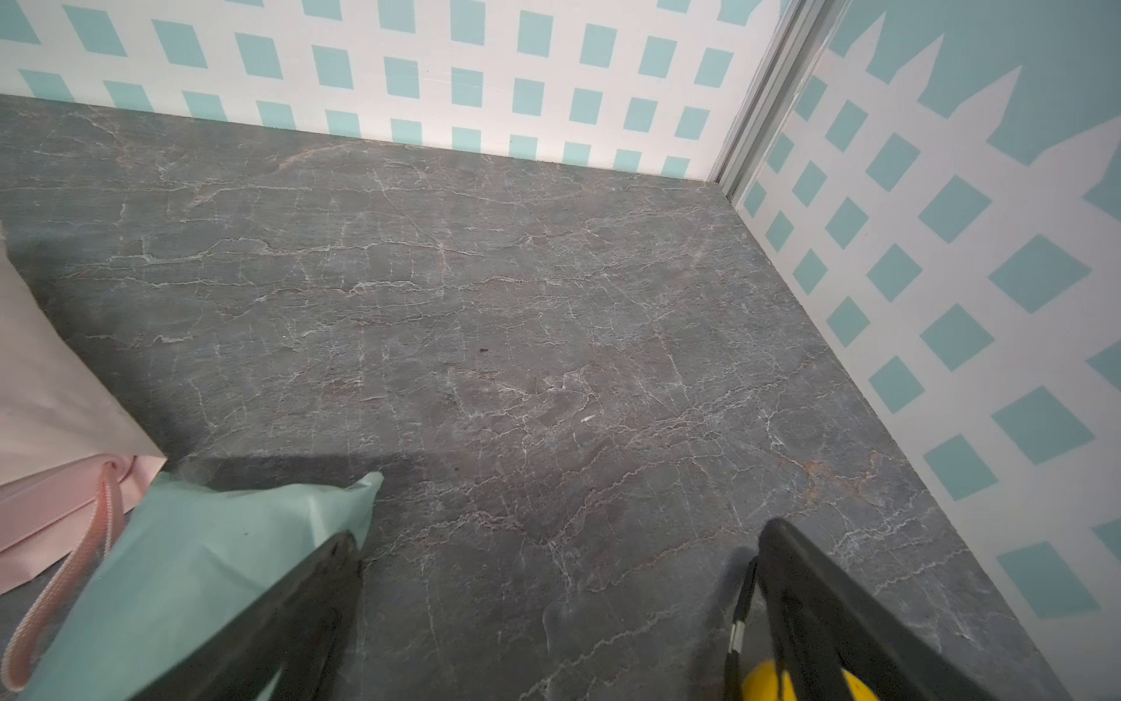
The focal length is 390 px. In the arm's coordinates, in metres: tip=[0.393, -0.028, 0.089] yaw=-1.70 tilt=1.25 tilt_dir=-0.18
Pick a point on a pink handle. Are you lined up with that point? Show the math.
Pink handle: at (107, 521)
Spot straight below the gripper: (520, 635)
Gap right in the picture ≈ -0.152 m
Gap up in the picture ≈ 0.023 m
Picture right, in the arm's axes = (cos(yaw), sin(yaw)) = (cos(-1.70), sin(-1.70)) = (-0.129, -0.992)
Picture up, in the arm's axes = (-sin(yaw), cos(yaw)) = (0.992, -0.129)
Move = gap right × picture right + gap up × picture up = -0.152 × (-0.129, -0.992) + 0.023 × (0.992, -0.129) = (0.042, 0.148) m
Goal = tip + move = (0.393, -0.028) + (0.042, 0.148) = (0.435, 0.120) m
Length of the move = √(0.042² + 0.148²) = 0.154 m
Lined up (within 0.02 m)? 0.154 ≥ 0.02, so no
